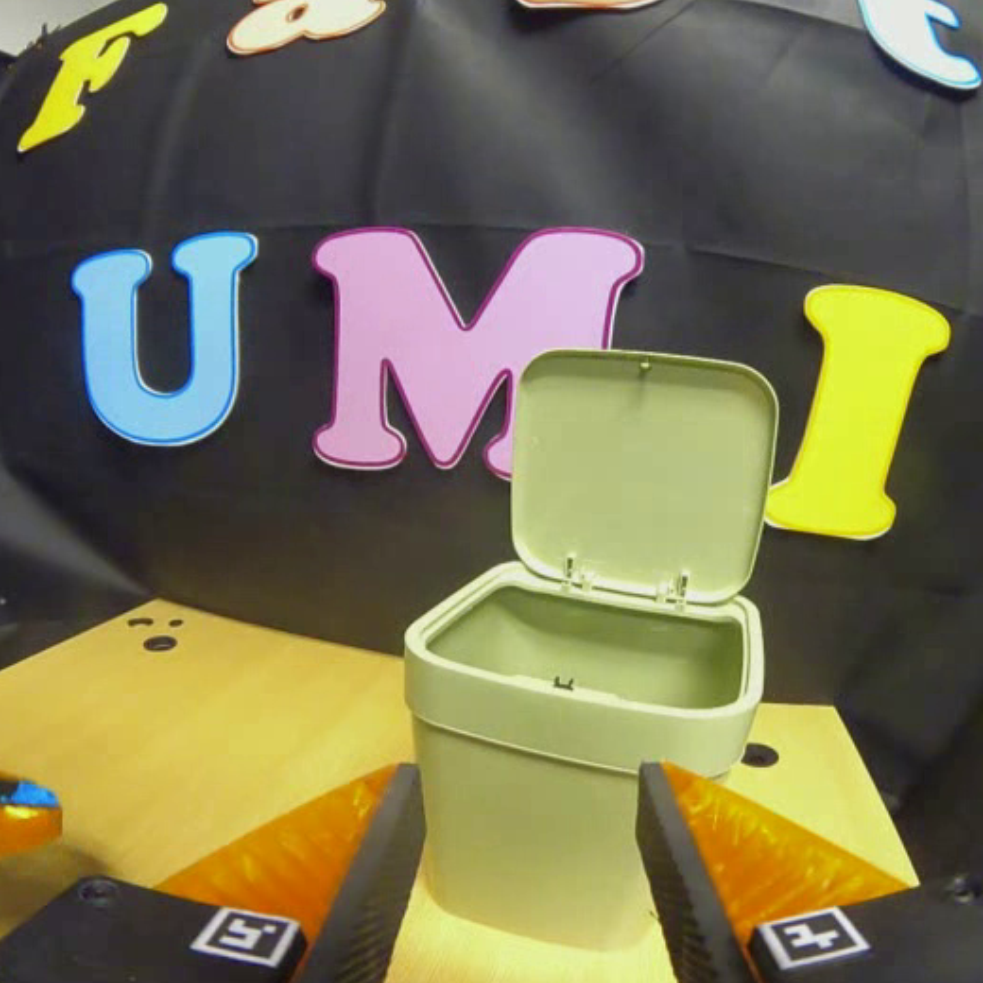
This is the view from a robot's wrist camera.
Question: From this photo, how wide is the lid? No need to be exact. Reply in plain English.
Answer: Side to side, the width of the lid is about 19 cm.

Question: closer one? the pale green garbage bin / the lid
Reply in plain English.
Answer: When the pale green garbage bin and the lid are compared by distance to the camera, the closer is the lid.

